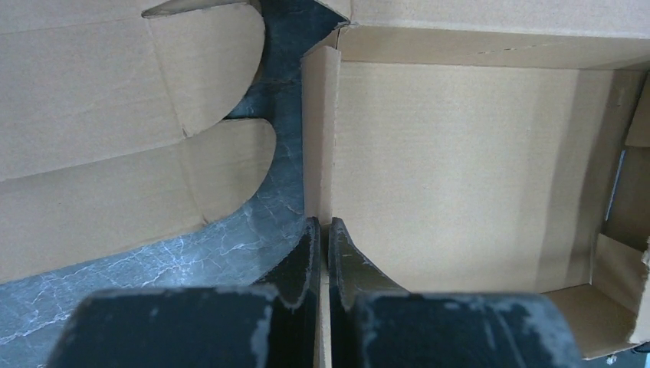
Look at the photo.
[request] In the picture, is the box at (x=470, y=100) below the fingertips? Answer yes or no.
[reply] no
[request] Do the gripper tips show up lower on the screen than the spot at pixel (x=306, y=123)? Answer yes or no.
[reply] yes
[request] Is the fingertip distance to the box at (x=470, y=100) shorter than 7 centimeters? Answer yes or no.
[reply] no
